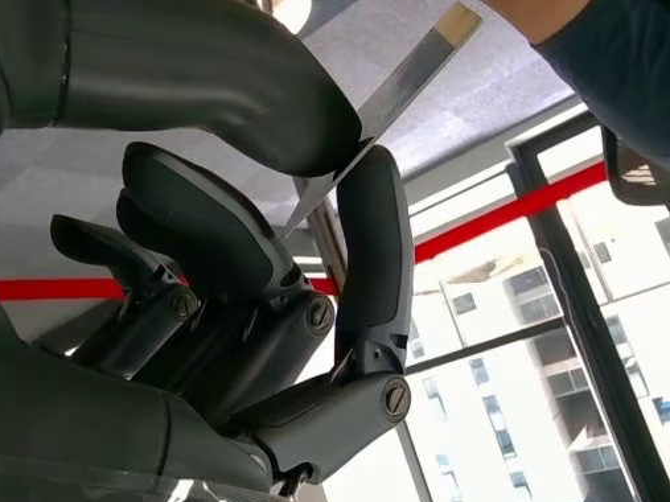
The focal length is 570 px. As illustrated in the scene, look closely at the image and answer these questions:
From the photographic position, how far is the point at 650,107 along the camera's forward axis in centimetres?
46.0

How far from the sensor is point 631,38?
44.0cm

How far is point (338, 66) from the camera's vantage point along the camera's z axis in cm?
159.6

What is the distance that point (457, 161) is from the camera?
2317 mm

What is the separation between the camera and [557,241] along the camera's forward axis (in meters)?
2.291

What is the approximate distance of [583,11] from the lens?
435 millimetres
